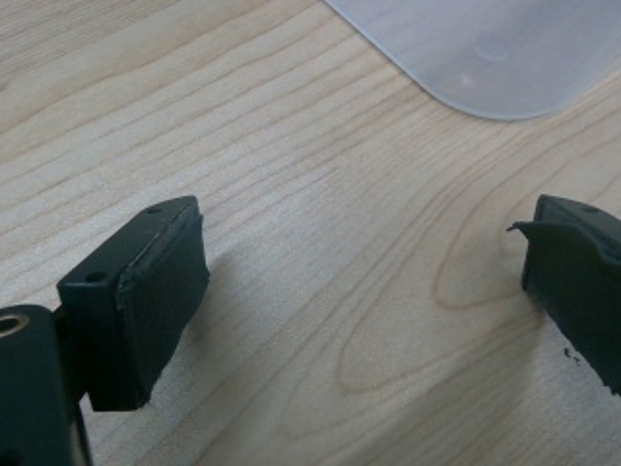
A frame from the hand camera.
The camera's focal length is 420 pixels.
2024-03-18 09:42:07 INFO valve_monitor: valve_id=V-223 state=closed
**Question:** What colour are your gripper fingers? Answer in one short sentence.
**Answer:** My gripper fingers are black.

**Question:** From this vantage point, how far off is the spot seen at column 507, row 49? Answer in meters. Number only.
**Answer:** 0.133

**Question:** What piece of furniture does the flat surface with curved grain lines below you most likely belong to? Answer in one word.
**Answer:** Table

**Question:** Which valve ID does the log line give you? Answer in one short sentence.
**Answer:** The valve ID is V-223.

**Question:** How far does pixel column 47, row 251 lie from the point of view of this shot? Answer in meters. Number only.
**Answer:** 0.112

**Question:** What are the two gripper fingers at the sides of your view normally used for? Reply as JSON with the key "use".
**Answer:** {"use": "gripping and holding objects"}

